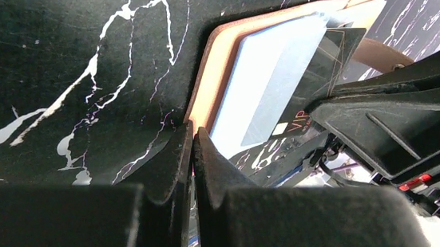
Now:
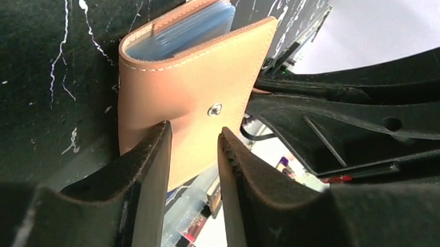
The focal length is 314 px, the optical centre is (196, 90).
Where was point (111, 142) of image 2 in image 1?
hidden
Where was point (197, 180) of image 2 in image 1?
hidden
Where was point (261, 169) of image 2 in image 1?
on the gripper
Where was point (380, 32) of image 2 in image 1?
out of view
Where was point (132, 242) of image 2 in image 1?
on the gripper
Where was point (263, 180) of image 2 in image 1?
on the gripper
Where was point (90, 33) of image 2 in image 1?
out of view
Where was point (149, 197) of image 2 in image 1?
on the gripper
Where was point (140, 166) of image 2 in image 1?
on the gripper
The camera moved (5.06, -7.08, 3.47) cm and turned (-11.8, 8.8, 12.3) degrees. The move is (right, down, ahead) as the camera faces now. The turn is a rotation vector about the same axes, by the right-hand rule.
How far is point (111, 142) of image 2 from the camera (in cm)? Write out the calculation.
Match in image 1: hidden, so can't triangulate
Depth by eye ≈ 15.3 cm
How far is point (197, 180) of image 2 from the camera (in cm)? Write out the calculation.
Match in image 1: hidden, so can't triangulate
Depth by eye ≈ 45.4 cm
